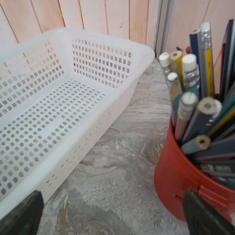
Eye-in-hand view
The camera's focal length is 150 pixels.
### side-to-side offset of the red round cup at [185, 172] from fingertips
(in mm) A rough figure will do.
58 mm right.

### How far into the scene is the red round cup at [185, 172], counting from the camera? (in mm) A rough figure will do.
Approx. 121 mm.

